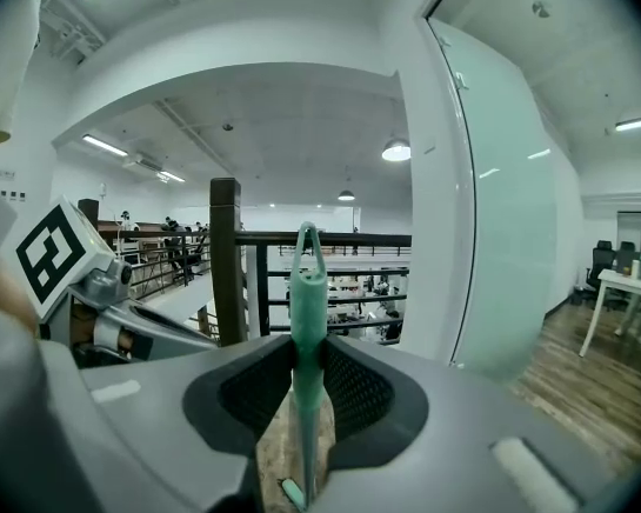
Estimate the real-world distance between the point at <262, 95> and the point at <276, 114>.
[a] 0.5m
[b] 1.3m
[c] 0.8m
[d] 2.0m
[a]
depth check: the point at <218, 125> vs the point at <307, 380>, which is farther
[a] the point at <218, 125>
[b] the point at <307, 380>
[a]
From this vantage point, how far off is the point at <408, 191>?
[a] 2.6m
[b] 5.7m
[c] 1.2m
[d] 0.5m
[b]
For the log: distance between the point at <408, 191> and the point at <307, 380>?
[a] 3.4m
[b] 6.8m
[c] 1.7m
[b]
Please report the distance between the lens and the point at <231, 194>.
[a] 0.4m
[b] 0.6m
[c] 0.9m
[c]
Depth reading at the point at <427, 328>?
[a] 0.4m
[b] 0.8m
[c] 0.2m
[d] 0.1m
[b]
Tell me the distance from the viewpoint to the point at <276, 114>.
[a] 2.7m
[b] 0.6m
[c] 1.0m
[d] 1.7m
[a]
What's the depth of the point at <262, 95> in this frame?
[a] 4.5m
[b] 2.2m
[b]
